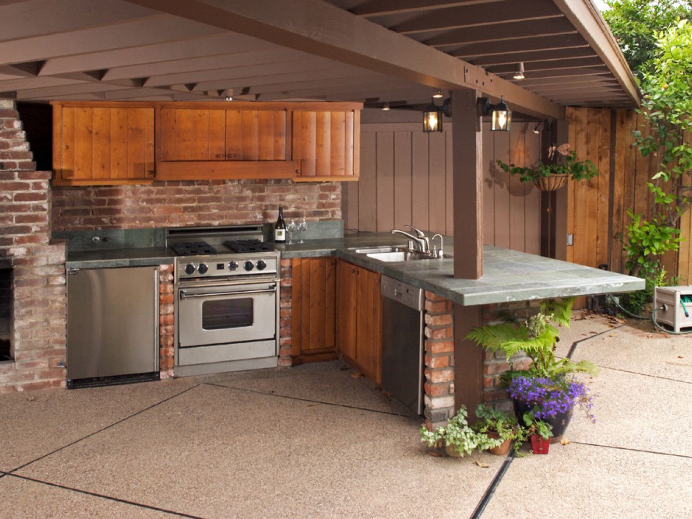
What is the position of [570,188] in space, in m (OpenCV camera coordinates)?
(2.32, -0.74, 7.56)

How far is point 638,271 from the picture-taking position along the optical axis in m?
7.50

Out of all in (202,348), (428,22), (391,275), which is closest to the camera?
(428,22)

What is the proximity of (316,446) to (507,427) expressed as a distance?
1.09m

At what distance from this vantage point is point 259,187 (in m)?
6.34

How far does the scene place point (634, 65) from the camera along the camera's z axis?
862cm

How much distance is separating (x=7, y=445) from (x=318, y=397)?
76.8 inches

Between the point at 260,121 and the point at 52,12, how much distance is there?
318cm

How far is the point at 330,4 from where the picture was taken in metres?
2.86

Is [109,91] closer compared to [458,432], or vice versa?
[458,432]

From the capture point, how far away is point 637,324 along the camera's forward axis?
713 cm

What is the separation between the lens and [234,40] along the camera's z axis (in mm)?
3355

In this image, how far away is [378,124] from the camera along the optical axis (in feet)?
22.9

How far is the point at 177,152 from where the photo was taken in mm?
5801

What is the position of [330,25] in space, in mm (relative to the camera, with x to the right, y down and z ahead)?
(-59, -916, 2863)

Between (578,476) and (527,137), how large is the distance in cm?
453

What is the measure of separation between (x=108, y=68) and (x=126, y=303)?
202 centimetres

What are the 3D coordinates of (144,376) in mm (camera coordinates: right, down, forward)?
(-1505, 871, 5470)

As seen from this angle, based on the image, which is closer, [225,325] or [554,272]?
[554,272]

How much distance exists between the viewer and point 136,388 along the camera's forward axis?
5.28 metres

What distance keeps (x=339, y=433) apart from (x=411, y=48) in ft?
7.41

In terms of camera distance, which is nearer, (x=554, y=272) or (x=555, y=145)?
(x=554, y=272)

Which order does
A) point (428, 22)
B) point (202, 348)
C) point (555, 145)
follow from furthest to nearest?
point (555, 145)
point (202, 348)
point (428, 22)
